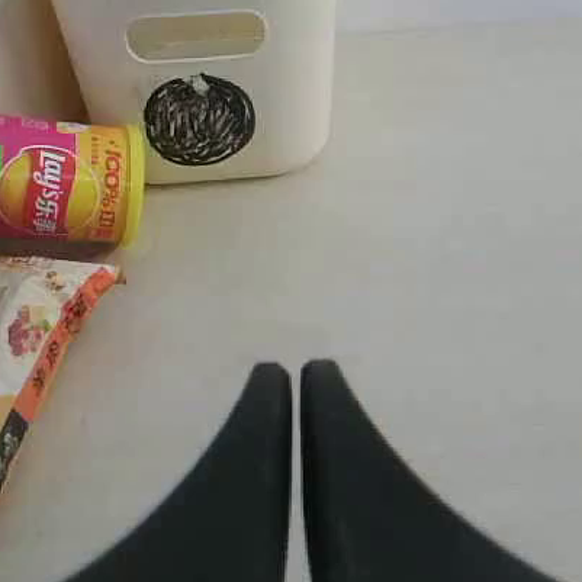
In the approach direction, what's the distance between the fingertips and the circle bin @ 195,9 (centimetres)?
Roughly 30.5 centimetres ahead of the tips.
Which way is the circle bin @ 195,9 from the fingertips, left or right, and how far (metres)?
0.052 metres left, roughly.
